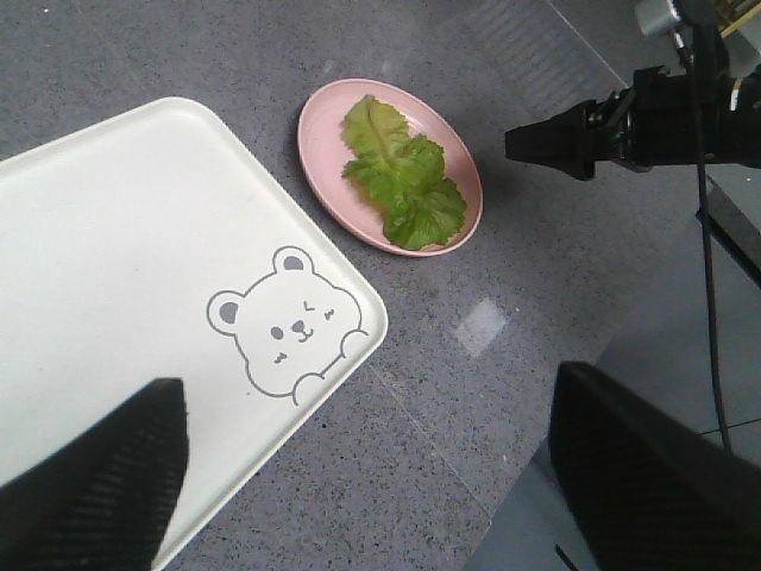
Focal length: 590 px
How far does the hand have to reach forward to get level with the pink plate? 441 mm
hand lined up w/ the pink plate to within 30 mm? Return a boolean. false
